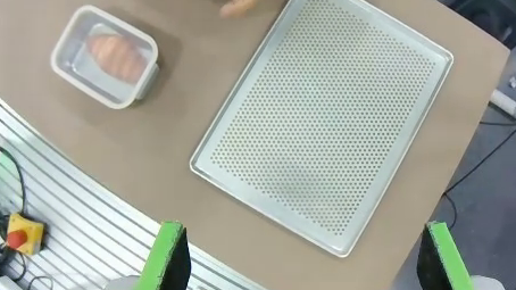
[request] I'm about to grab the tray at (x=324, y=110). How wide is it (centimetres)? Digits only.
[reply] 30.9
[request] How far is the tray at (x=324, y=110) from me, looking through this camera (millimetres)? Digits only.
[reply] 692
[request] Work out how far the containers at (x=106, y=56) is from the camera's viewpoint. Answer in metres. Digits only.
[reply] 0.651
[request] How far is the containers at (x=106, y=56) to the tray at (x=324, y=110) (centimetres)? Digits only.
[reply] 39.1
